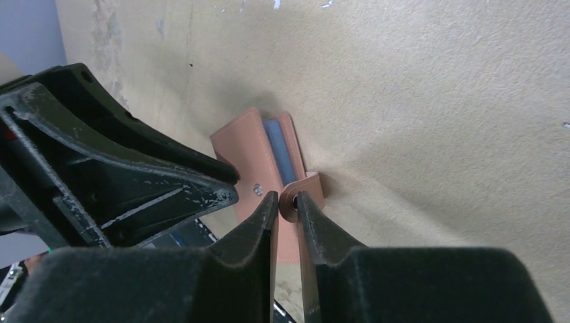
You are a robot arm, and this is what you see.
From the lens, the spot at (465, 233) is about 13.7 cm away.
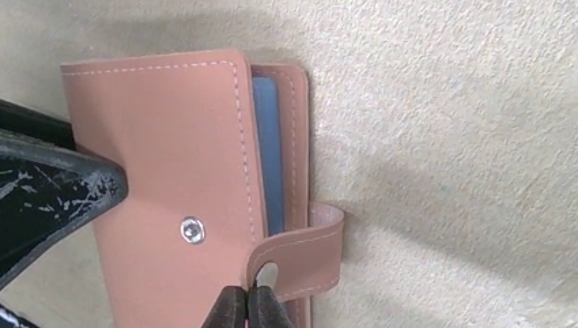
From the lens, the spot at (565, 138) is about 14.6 cm away.
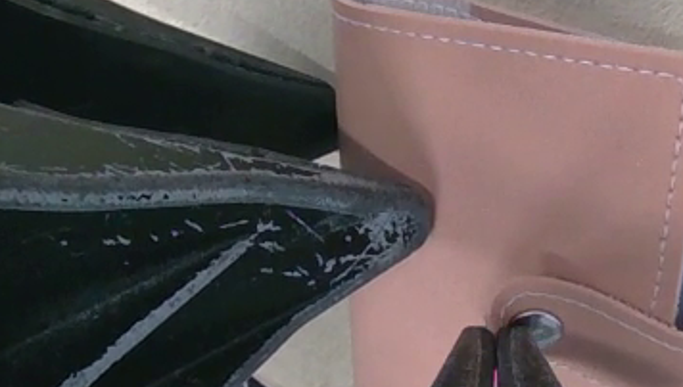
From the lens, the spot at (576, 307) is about 13.8 cm away.
